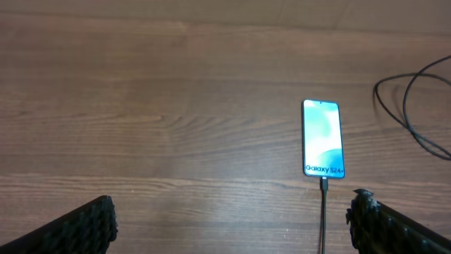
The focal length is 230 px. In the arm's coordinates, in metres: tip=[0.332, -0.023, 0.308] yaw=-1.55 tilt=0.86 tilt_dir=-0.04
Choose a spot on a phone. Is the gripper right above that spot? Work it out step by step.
Phone: at (321, 124)
Spot straight below the gripper: (211, 219)
Gap right in the image ≈ 0.212 m
Gap up in the image ≈ 0.179 m
Image right, in the arm's axes = (cos(yaw), sin(yaw)) = (cos(-1.55), sin(-1.55)) = (0.021, -1.000)
Image up, in the arm's axes = (-sin(yaw), cos(yaw)) = (1.000, 0.021)
Move = gap right · image right + gap up · image up = 0.212 · (0.021, -1.000) + 0.179 · (1.000, 0.021) = (0.183, -0.208) m
New position = tip + move = (0.332, -0.023) + (0.183, -0.208) = (0.515, -0.231) m
Length of the move = √(0.183² + (-0.208)²) = 0.277 m
Lined up (within 0.02 m)? 0.277 ≥ 0.02, so no
